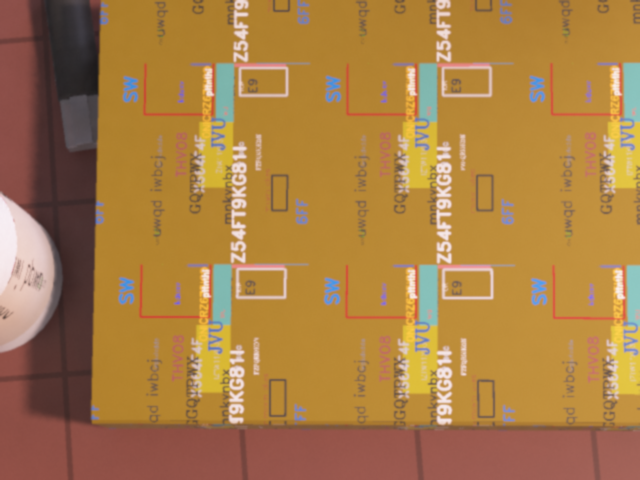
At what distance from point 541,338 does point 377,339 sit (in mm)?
46

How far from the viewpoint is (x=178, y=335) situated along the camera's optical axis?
1.736 feet

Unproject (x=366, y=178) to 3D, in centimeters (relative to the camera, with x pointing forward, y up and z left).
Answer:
(53.3, 1.7, -1.3)

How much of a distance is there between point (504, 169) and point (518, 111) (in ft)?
0.06

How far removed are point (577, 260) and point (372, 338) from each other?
6.2 centimetres

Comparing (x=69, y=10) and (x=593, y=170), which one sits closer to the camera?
(x=593, y=170)

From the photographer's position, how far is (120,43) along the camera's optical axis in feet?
1.78

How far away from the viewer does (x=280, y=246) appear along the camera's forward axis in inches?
20.93

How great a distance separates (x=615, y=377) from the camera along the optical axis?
52.3 centimetres

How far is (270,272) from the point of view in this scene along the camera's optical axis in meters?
0.53

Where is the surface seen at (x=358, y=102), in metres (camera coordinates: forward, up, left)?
(0.537, 0.039, -0.011)

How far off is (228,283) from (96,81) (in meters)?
0.08

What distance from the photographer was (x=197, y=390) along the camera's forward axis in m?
0.53

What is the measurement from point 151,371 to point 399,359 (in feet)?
0.23

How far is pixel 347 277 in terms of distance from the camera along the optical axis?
530 millimetres

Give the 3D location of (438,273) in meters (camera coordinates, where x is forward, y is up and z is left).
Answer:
(0.529, -0.009, -0.033)

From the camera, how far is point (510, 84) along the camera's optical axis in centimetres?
53.6

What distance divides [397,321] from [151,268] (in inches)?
2.80

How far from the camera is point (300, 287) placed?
530 millimetres
